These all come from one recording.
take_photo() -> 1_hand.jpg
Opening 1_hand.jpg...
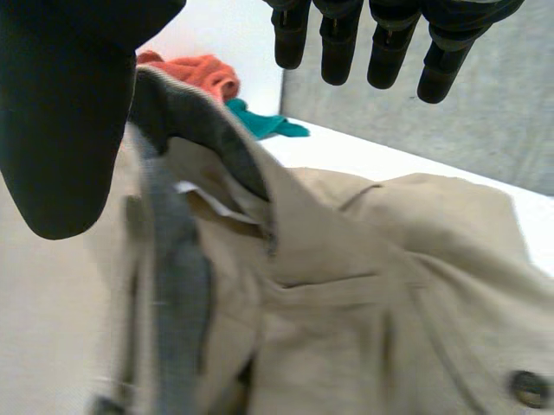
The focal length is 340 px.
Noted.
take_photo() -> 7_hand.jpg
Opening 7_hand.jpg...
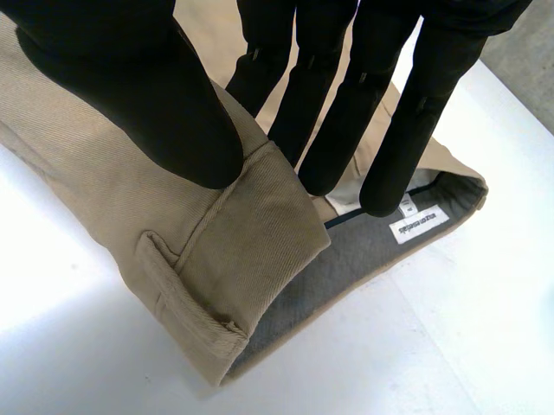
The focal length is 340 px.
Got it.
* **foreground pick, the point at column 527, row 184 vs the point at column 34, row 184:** The point at column 34, row 184.
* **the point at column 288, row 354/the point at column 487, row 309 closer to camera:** The point at column 288, row 354.
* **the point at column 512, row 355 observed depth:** 250 mm.
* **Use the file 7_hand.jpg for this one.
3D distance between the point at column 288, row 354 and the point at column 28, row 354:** 120 mm.
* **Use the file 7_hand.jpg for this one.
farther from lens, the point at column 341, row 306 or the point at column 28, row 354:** The point at column 341, row 306.
